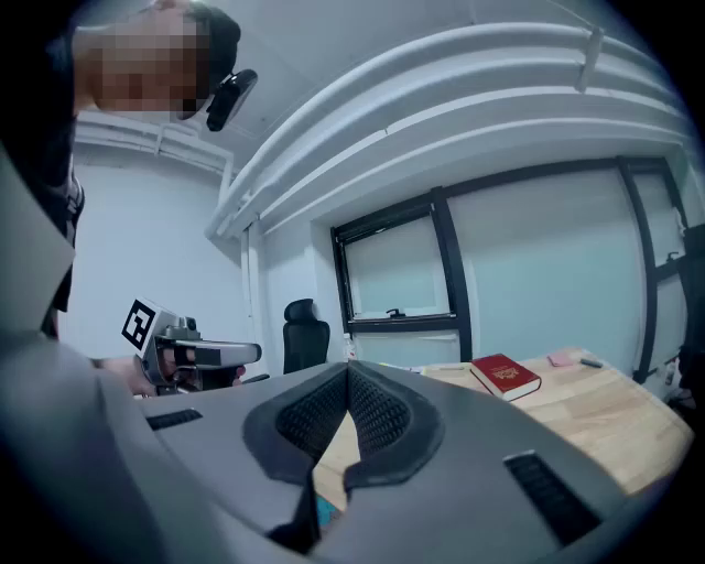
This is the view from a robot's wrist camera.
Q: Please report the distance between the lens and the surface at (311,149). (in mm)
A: 796 mm
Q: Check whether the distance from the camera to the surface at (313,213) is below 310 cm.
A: yes
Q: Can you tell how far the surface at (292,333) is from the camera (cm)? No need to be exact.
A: 127 cm
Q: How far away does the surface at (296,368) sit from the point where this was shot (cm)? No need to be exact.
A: 114 cm
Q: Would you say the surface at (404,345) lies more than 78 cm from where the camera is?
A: yes
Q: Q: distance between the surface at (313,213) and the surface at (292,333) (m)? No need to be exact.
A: 0.99 m
